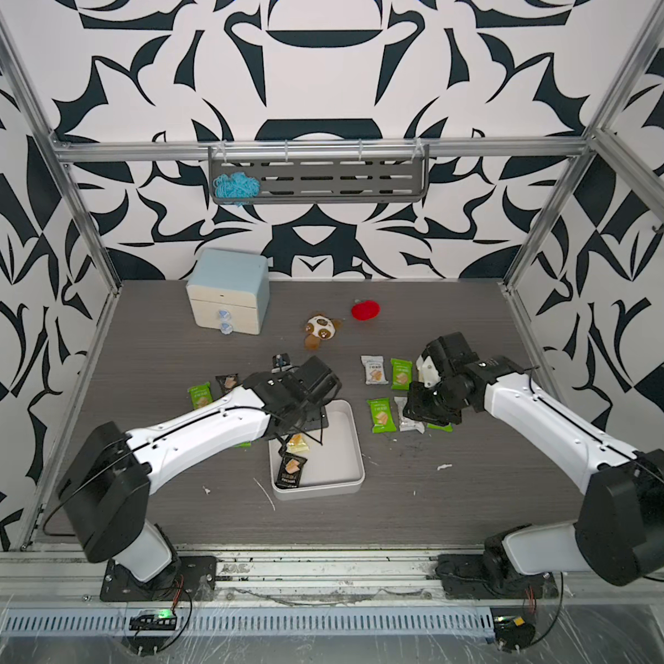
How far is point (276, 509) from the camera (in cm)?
83.5
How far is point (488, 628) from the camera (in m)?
0.71
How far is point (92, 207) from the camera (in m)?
1.07
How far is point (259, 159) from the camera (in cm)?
95.8
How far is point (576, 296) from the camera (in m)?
0.99
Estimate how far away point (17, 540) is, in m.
0.84
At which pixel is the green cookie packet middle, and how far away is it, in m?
(380, 408), 0.955 m
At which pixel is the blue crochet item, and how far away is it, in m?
(238, 187), 0.925 m
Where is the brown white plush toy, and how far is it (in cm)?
(320, 327), 108.2 cm
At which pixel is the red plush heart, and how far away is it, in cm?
(367, 310), 114.0 cm
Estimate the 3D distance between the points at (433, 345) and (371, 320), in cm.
41.6
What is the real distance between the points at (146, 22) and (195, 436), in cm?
74.7
